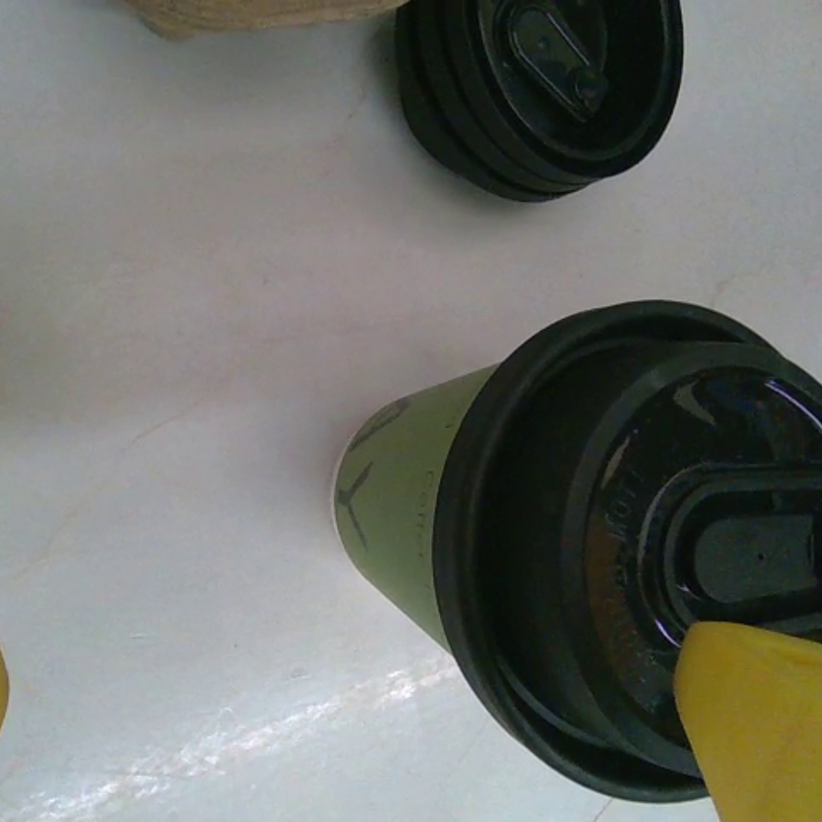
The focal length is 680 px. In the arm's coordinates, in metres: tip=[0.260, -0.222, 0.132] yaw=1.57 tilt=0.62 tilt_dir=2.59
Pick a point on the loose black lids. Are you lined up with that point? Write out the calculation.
Loose black lids: at (540, 86)
Where the gripper would land if it went straight down: (206, 552)
Gap right in the picture: about 0.099 m
Gap up in the picture: about 0.144 m
Picture right, in the arm's axes = (cos(yaw), sin(yaw)) = (cos(1.57), sin(1.57)) = (0.001, 1.000)
Picture up, in the arm's axes = (-sin(yaw), cos(yaw)) = (-1.000, 0.001)
Move = gap right * picture right + gap up * picture up = 0.099 * (0.001, 1.000) + 0.144 * (-1.000, 0.001) = (-0.144, 0.099) m
Goal = tip + move = (0.260, -0.222) + (-0.144, 0.099) = (0.116, -0.123) m
Length of the move = sqrt((-0.144)^2 + 0.099^2) = 0.175 m
Lined up (within 0.02 m)? 0.175 >= 0.02, so no
